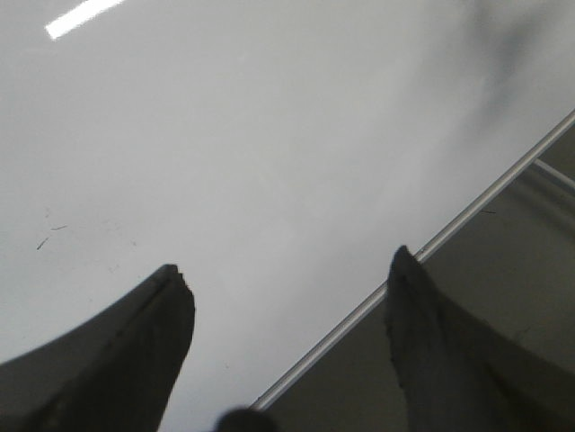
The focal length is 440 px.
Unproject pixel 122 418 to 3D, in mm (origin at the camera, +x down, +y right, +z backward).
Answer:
(41, -31, -82)

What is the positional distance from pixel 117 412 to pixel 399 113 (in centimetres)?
42.0

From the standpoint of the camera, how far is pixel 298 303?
45.9 centimetres

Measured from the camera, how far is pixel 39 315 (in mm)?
343

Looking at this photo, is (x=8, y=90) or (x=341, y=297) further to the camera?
(x=341, y=297)

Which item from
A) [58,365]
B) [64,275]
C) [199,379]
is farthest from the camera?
[199,379]

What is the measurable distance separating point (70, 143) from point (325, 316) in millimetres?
304

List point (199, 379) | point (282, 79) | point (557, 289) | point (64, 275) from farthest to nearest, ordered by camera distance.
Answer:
point (557, 289) > point (199, 379) > point (282, 79) > point (64, 275)

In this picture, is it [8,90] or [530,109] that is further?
[530,109]

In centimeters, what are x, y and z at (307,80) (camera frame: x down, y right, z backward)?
(-10.5, 1.8, -40.1)

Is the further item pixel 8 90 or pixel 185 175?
pixel 185 175

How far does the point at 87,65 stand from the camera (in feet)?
1.043

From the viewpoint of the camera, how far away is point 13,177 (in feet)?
1.025

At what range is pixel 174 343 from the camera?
109mm

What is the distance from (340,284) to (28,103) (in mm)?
333

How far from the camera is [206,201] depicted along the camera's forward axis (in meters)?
0.386

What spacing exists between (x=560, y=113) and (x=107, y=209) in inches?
21.74

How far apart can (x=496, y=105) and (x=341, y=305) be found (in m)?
0.289

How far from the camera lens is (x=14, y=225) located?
32.0 centimetres

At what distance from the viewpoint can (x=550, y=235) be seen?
1.227m

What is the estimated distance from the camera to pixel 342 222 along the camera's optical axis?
18.07 inches

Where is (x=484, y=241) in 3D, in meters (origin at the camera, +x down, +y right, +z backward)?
(0.128, 0.551, -1.243)

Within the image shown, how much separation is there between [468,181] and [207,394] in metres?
0.372
